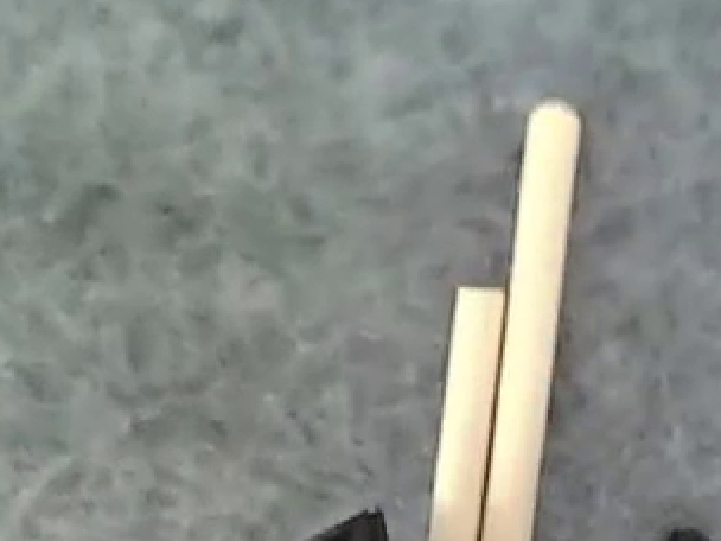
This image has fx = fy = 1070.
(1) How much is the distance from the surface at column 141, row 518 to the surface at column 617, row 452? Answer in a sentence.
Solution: The surface at column 141, row 518 and the surface at column 617, row 452 sit about 5.7 cm from each other.
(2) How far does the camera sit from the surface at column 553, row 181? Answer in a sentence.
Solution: The photo places the surface at column 553, row 181 at a depth of 11.3 cm.
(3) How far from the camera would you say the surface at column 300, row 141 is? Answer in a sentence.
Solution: The range from the camera to the surface at column 300, row 141 is 12.1 cm.
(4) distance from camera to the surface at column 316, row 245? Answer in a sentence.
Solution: The estimated depth of the surface at column 316, row 245 from the camera is 12.1 cm.
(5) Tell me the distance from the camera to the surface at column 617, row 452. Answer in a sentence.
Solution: Along the camera's viewing axis, the surface at column 617, row 452 is 11.2 cm out.
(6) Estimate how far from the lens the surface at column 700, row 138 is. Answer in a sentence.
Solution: The depth of the surface at column 700, row 138 is 10.9 cm.
